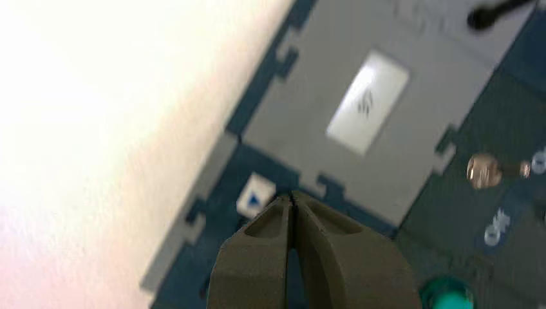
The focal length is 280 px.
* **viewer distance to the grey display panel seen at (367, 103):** 5.7 in
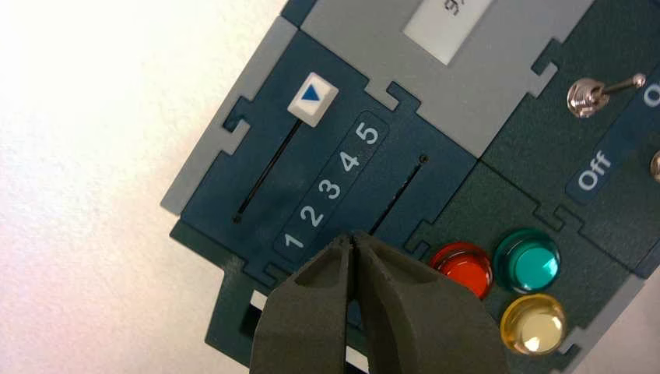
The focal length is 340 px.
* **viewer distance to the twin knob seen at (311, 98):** 5.7 in
